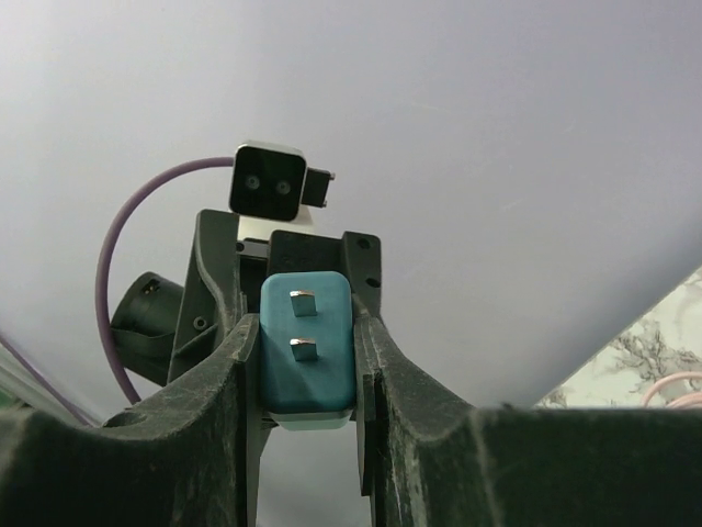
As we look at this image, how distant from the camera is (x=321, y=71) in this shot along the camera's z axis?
1.969 feet

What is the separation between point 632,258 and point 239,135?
576 mm

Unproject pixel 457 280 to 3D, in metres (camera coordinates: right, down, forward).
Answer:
(0.153, 0.025, 0.689)

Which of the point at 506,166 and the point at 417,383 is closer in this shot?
the point at 417,383

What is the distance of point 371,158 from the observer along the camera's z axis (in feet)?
2.08

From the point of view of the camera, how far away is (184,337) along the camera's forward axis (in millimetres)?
218

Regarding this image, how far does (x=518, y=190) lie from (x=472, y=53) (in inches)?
7.43

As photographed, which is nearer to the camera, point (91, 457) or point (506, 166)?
point (91, 457)

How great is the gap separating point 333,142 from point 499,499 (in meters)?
0.62

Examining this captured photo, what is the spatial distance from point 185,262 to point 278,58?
0.988 ft

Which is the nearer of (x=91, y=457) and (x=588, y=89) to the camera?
(x=91, y=457)

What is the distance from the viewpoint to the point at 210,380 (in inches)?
3.36

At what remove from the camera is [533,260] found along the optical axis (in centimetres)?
68.5

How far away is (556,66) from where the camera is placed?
0.61 metres

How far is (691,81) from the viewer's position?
24.57 inches

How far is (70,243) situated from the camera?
648 mm

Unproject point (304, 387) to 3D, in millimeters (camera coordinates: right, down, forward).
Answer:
(-12, 31, 118)

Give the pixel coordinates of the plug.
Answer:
(306, 362)
